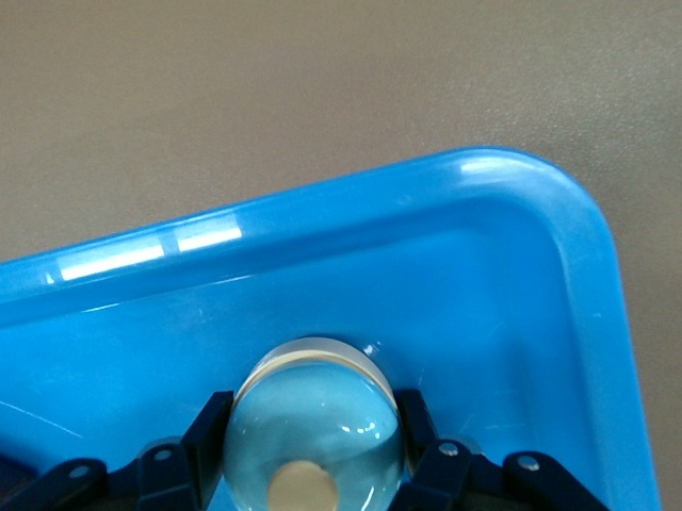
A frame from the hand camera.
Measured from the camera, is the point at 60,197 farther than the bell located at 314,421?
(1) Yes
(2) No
1
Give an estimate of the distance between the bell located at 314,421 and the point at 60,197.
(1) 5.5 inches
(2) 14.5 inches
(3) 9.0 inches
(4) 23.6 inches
1
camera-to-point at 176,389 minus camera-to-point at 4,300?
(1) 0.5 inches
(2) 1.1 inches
2
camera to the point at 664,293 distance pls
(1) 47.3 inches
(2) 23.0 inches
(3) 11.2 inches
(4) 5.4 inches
4
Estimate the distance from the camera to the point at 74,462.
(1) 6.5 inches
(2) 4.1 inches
2
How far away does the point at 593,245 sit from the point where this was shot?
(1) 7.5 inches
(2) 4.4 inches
2
